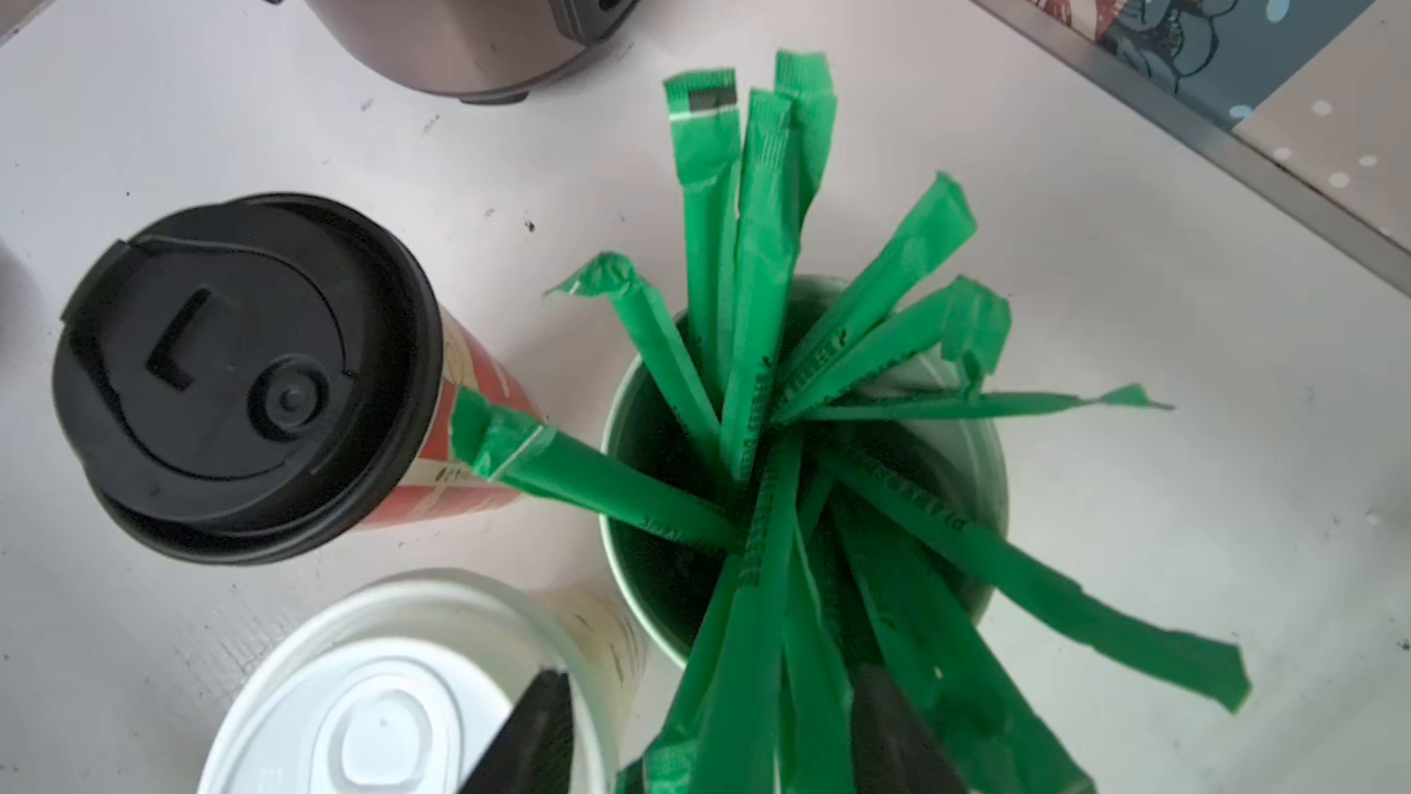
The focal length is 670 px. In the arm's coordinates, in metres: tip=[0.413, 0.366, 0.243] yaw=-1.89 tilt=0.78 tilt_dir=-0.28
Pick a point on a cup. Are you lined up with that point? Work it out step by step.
Cup: pixel (633, 439)
Going straight down, the gripper lands at: (733, 603)
Offset right in the image ≈ -0.026 m
Offset up in the image ≈ 0.047 m
Image right, in the arm's axes = (cos(yaw), sin(yaw)) = (cos(-1.89), sin(-1.89)) = (-0.314, -0.949)
Image up, in the arm's axes = (-sin(yaw), cos(yaw)) = (0.949, -0.314)
Move = offset right × image right + offset up × image up = -0.026 × (-0.314, -0.949) + 0.047 × (0.949, -0.314) = (0.053, 0.010) m
Goal = tip + move = (0.413, 0.366) + (0.053, 0.010) = (0.466, 0.376) m
Distance to move = √(0.053² + 0.010²) = 0.054 m
Lined up (within 0.02 m)? 0.054 ≥ 0.02, so no
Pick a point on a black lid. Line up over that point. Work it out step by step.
Black lid: pixel (246, 368)
Going straight down, the gripper lands at: (733, 603)
Offset right in the image ≈ -0.111 m
Offset up in the image ≈ 0.057 m
Image right, in the arm's axes = (cos(yaw), sin(yaw)) = (cos(-1.89), sin(-1.89)) = (-0.314, -0.949)
Image up, in the arm's axes = (-sin(yaw), cos(yaw)) = (0.949, -0.314)
Move = offset right × image right + offset up × image up = -0.111 × (-0.314, -0.949) + 0.057 × (0.949, -0.314) = (0.089, 0.087) m
Goal = tip + move = (0.413, 0.366) + (0.089, 0.087) = (0.502, 0.453) m
Distance to move = √(0.089² + 0.087²) = 0.124 m
Lined up already (within 0.02 m)? 0.124 ≥ 0.02, so no
